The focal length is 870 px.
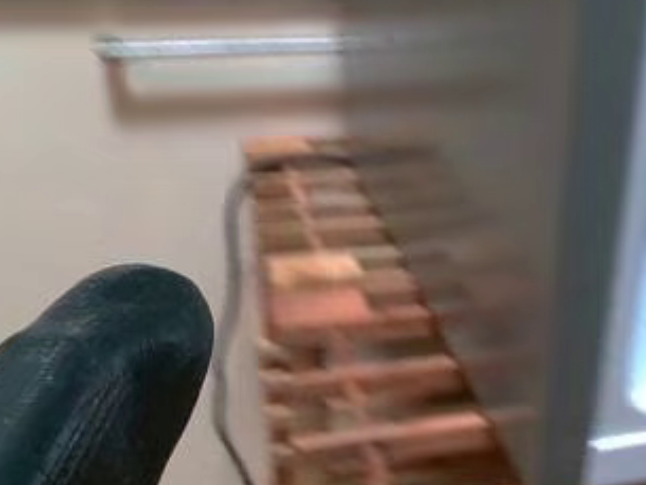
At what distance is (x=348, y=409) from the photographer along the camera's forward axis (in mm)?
394

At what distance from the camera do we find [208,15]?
65.9cm

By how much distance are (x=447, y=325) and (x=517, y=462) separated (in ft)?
0.332

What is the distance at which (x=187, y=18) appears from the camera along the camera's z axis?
0.658 m

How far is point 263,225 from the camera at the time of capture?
1.903ft

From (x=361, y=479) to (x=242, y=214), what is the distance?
0.405 metres

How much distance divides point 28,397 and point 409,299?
1.344 ft

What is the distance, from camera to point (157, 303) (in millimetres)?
90

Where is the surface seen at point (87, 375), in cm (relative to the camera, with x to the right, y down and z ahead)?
(-1.9, 1.1, 7.3)

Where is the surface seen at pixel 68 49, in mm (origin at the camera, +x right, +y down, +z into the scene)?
(-189, -144, 658)

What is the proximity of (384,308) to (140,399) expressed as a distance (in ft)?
1.259

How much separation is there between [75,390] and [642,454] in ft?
0.939

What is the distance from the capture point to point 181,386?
9.3 cm

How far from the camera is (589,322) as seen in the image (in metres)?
0.285

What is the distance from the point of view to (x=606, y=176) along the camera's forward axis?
26.0 centimetres

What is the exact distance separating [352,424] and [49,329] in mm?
317

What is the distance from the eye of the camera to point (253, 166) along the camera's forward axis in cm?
67.4

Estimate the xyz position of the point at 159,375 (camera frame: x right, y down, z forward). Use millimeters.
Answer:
(-16, 13, 86)
